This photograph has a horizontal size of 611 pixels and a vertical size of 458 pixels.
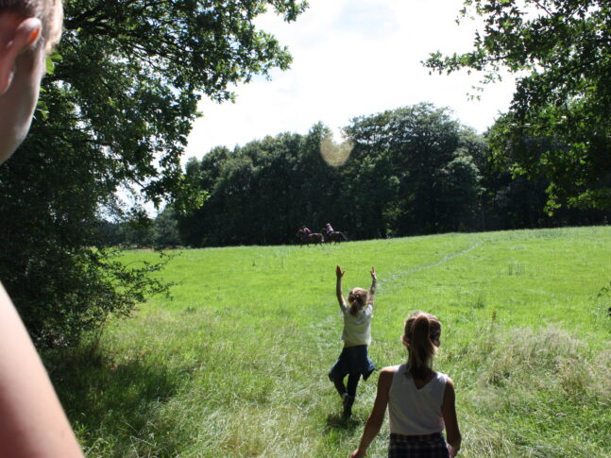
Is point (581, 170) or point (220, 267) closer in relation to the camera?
point (581, 170)

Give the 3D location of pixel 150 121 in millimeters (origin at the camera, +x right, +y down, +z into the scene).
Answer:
(-2505, -1743, 7487)

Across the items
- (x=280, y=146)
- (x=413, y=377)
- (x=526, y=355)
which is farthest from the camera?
(x=280, y=146)

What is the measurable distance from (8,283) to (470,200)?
2502 inches

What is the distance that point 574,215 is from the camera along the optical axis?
5985 centimetres

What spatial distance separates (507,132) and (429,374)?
139 inches

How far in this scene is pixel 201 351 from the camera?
9139 millimetres

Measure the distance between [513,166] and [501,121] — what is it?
632 millimetres

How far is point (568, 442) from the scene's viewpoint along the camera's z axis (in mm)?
5639

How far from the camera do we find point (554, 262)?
78.7 ft

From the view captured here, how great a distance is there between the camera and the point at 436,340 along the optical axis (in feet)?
13.8

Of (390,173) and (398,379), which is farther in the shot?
(390,173)

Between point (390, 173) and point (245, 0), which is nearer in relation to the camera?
point (245, 0)

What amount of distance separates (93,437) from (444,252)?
27.8 meters

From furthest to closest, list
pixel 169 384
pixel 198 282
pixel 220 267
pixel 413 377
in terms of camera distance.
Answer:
1. pixel 220 267
2. pixel 198 282
3. pixel 169 384
4. pixel 413 377

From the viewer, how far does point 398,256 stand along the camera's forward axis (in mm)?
29071

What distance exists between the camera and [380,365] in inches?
357

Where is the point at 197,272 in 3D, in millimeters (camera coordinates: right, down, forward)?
(-5896, 2381, 25311)

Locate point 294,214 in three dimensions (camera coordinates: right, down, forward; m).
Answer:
(-1.71, -2.16, 69.98)

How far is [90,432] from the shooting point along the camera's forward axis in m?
5.21

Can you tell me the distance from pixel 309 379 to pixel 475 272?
16.5 metres

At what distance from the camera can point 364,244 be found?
1452 inches

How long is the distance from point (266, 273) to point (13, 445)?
24.2 m
